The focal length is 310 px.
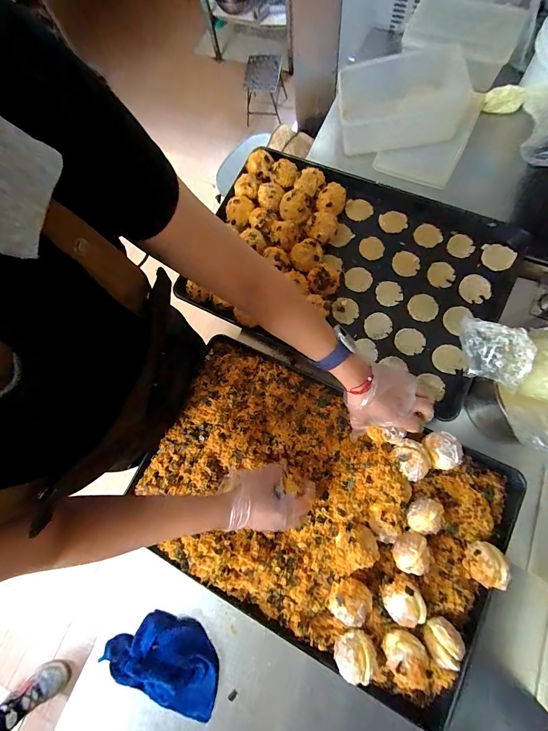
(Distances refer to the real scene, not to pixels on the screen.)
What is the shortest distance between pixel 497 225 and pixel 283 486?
63.1 centimetres

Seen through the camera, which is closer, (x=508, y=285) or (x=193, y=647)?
(x=193, y=647)

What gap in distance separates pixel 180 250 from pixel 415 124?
79.9 centimetres

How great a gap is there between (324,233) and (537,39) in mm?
594

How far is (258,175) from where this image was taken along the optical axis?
2.245 feet

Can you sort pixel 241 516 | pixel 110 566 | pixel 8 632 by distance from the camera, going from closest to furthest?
pixel 241 516 < pixel 8 632 < pixel 110 566

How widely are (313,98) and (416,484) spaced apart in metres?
1.22

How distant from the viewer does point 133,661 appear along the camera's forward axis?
1.578 feet

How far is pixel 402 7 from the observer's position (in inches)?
28.92

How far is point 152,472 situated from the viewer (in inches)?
22.22

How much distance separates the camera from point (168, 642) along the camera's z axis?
1.635 feet

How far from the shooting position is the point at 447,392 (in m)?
0.56

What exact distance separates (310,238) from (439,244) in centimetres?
25.9

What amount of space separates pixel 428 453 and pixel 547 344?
270 mm

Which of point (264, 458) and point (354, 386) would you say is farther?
point (264, 458)

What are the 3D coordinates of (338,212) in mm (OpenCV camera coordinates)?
(134, -318, 641)

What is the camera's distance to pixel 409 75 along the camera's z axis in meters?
0.71

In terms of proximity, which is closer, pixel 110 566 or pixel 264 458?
pixel 264 458

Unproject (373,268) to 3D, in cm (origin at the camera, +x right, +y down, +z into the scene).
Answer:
(20.3, -19.8, 63.2)

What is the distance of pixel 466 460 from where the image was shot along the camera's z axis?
20.72 inches

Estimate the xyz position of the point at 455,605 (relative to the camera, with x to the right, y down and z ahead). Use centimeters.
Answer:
(26.8, 35.3, 45.5)

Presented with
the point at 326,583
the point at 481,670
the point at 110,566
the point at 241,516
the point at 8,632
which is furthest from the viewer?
the point at 110,566

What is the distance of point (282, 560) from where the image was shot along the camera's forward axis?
49.4cm
